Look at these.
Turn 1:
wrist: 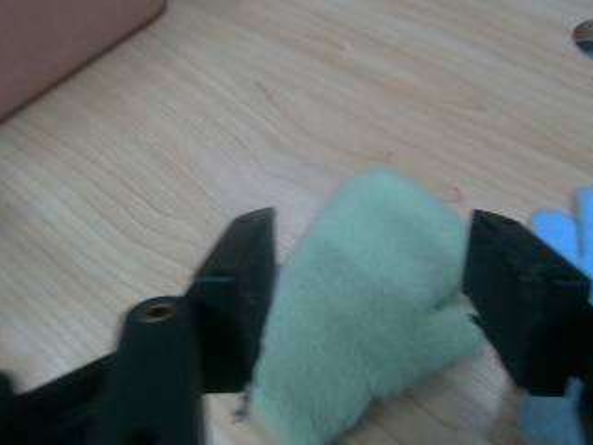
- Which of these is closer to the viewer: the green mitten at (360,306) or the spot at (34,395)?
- The spot at (34,395).
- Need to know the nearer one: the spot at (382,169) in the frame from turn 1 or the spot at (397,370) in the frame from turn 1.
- The spot at (397,370) in the frame from turn 1.
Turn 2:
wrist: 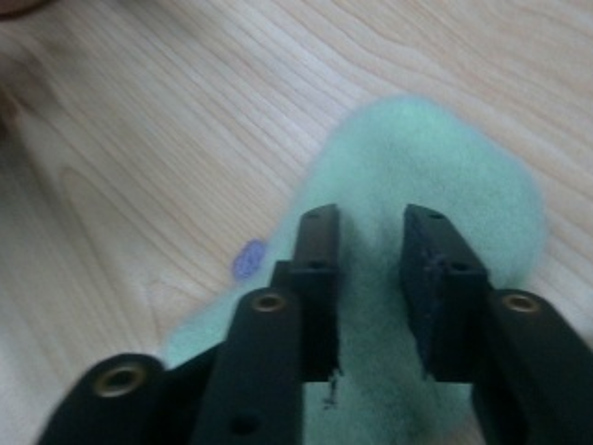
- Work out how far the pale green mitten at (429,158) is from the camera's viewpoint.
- Around 0.10m.
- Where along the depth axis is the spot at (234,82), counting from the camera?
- Around 0.16m.
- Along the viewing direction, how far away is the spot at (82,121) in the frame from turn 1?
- Around 0.25m.
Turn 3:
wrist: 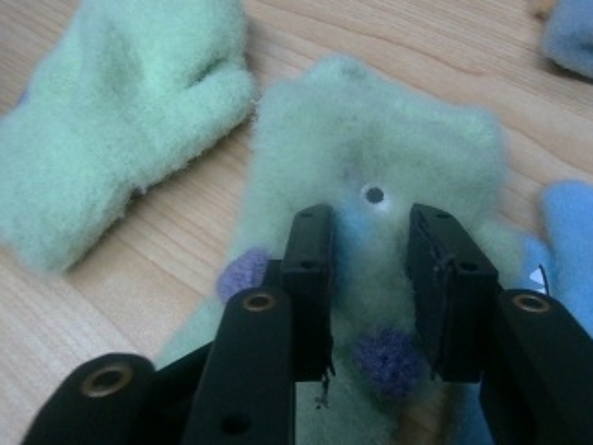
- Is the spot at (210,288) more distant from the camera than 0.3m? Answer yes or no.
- No.
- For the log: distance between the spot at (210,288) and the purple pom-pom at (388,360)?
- Around 0.06m.
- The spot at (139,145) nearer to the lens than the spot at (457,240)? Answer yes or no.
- No.
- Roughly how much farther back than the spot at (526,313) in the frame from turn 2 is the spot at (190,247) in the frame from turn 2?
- Around 0.07m.
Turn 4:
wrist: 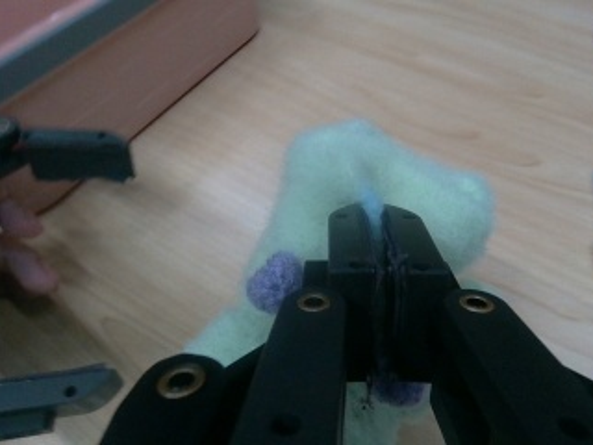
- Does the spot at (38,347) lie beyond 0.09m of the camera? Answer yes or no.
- Yes.
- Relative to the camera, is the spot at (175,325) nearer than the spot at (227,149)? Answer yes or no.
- Yes.
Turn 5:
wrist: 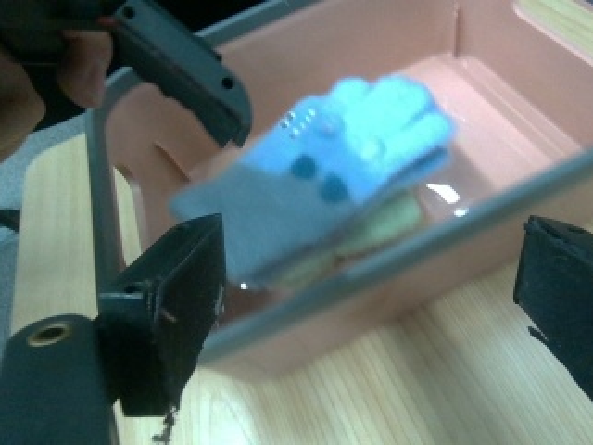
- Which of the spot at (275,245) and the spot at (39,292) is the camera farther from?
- The spot at (39,292).
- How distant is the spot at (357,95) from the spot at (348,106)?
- Around 0.01m.
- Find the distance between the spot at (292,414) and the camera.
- Around 0.20m.
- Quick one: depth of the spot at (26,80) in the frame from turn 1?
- Around 0.25m.
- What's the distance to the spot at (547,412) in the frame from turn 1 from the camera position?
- Around 0.12m.
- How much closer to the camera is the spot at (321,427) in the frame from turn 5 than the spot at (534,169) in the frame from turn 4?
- 0.05m.
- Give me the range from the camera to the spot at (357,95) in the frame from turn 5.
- Around 0.22m.
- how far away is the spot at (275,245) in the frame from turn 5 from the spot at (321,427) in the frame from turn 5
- Around 0.09m.
